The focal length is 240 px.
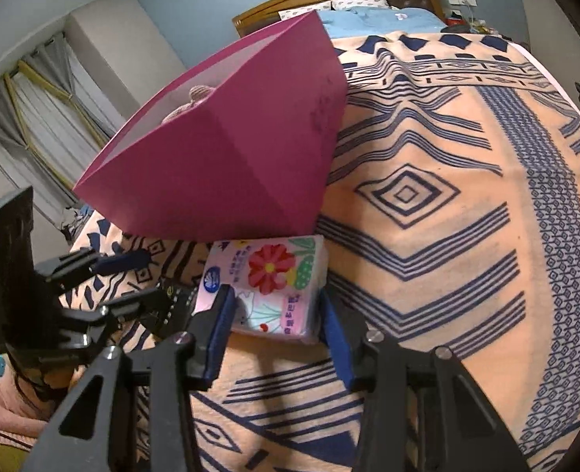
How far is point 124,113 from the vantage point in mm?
1909

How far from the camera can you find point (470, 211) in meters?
0.113

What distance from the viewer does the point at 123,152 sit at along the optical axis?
0.108m

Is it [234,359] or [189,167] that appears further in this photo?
[234,359]

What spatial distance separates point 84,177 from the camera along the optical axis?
0.225 meters

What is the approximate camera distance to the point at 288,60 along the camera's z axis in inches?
4.76

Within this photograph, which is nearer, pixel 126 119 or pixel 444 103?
pixel 444 103

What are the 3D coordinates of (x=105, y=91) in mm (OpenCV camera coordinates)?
(-1942, -1541, 1653)

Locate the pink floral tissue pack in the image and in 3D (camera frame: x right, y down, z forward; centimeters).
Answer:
[269, 287], at (-1.0, 2.5, 11.6)

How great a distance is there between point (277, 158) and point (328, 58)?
160mm

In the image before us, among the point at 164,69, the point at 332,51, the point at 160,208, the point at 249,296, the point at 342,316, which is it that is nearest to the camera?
the point at 342,316

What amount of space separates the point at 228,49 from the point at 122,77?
2.388m

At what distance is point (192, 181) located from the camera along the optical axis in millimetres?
117

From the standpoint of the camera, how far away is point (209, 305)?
12.8 cm

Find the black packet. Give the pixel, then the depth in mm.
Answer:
[175, 307], 144 mm

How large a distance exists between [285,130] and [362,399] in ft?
0.459

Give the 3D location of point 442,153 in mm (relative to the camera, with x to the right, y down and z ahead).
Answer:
(111, -58, 141)

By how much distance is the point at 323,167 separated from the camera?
0.169 metres

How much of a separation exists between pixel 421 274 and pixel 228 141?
0.110 m
